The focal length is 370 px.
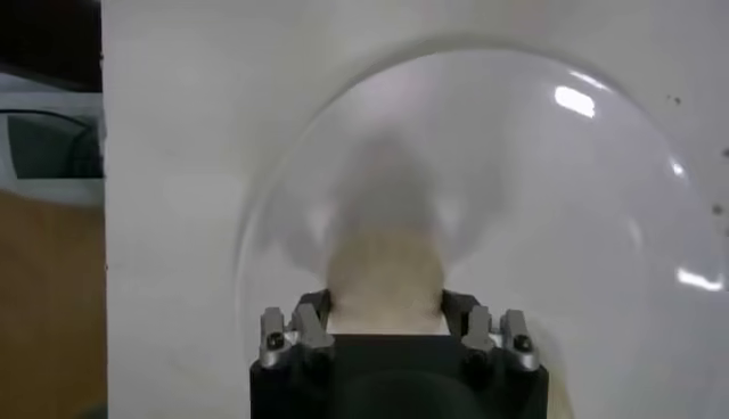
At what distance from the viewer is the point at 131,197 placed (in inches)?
9.66

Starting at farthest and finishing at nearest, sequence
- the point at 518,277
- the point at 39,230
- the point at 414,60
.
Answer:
the point at 39,230 > the point at 518,277 > the point at 414,60

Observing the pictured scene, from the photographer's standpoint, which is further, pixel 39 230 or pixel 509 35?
pixel 39 230

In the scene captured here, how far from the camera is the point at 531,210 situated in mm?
253

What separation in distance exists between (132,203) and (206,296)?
0.08m

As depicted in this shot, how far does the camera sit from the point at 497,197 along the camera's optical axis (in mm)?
251

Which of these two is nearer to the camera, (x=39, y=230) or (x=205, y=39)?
(x=205, y=39)

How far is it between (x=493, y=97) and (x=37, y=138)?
2.867ft

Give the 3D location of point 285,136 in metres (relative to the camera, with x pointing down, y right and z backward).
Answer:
(-0.050, -0.056, -0.250)

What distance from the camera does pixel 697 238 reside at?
0.24 metres

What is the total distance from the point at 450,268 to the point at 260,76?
18.1 centimetres

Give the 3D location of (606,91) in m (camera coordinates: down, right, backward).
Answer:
(-0.074, 0.148, -0.230)

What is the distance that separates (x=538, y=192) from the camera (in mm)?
252

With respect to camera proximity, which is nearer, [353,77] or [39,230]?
[353,77]

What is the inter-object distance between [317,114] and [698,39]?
10.86 inches

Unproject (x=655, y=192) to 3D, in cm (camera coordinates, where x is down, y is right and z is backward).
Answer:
(-1.2, 18.7, -24.0)

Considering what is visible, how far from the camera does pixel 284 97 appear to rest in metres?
0.25

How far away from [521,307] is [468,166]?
0.339 ft

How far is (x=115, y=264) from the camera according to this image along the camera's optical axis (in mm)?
245

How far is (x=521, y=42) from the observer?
0.841 ft

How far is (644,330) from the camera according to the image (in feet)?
0.82

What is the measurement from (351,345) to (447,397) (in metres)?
0.05

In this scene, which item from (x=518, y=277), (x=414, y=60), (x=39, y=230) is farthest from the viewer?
(x=39, y=230)
